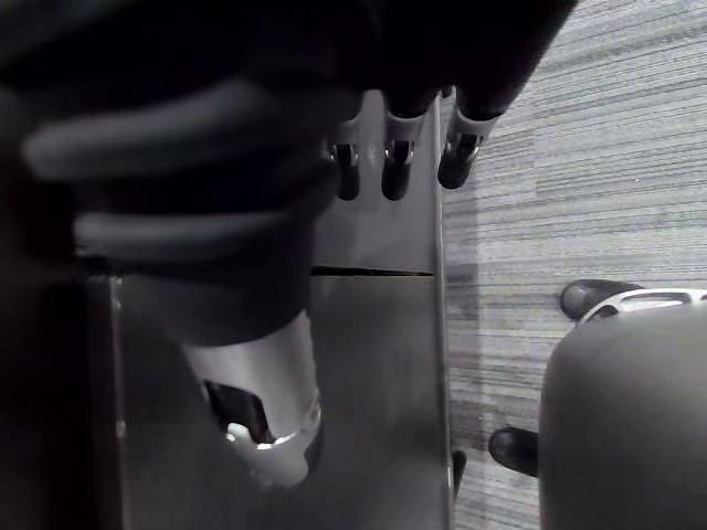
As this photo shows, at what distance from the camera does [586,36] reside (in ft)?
1.605

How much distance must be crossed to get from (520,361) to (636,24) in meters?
0.523

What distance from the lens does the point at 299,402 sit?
0.229 ft

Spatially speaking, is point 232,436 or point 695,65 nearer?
point 232,436

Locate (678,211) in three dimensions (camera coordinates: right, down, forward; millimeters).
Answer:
(459, -91, 451)

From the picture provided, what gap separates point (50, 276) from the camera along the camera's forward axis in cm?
6.3

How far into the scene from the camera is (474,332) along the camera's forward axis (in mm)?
584

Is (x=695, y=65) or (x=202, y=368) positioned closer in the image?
(x=202, y=368)

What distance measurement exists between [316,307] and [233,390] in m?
0.093

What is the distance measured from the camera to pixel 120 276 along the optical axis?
0.231 feet

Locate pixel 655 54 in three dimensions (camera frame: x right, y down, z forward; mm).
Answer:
(437, -313, 454)

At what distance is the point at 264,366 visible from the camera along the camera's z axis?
6.1cm

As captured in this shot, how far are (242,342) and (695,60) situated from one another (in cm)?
69.9

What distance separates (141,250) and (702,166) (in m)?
0.660

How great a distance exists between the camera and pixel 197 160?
0.146 feet

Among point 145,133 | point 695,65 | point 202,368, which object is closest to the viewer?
point 145,133

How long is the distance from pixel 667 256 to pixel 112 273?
0.632 metres

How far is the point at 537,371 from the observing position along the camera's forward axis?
1.770 feet

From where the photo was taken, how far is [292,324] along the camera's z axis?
0.203 feet

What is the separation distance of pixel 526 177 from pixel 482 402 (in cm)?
38.4

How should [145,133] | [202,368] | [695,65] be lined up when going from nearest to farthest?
[145,133] → [202,368] → [695,65]

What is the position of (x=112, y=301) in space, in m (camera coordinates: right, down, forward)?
(-0.049, 0.005, 0.070)

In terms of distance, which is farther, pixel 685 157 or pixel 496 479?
pixel 496 479
